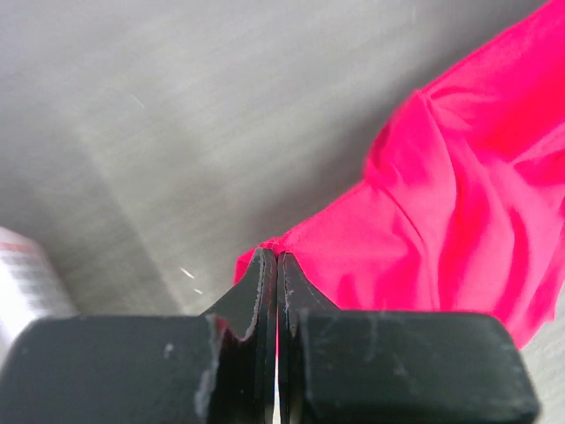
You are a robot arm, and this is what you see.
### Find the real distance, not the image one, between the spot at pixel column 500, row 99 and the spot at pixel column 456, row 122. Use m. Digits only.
0.039

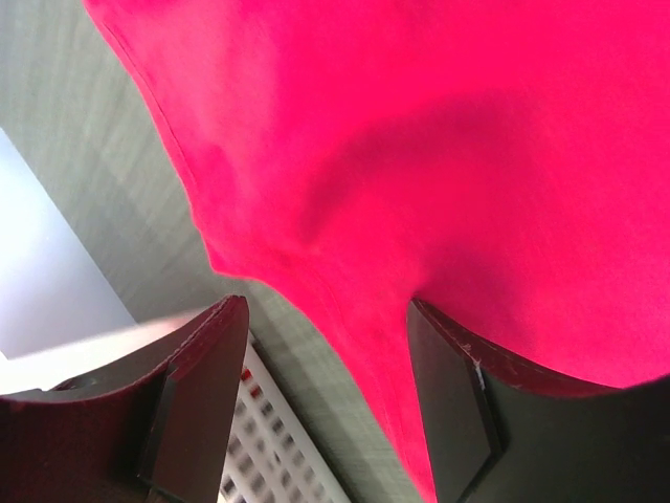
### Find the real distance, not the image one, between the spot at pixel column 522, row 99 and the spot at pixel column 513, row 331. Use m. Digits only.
0.072

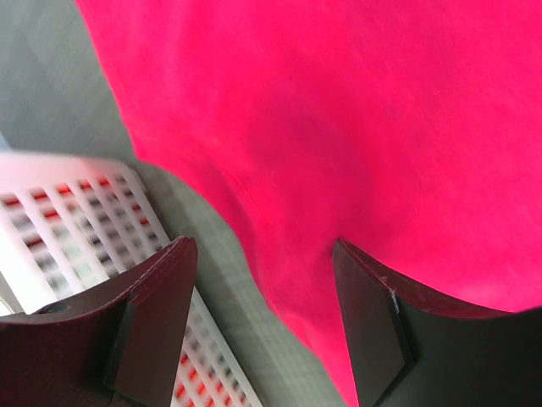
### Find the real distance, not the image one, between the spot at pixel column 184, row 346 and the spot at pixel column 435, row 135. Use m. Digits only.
0.177

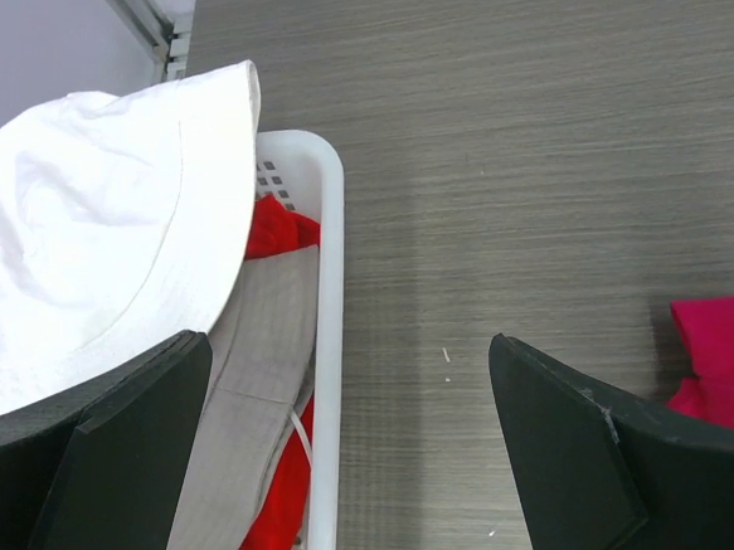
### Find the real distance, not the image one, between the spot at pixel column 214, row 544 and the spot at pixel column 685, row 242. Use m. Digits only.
0.366

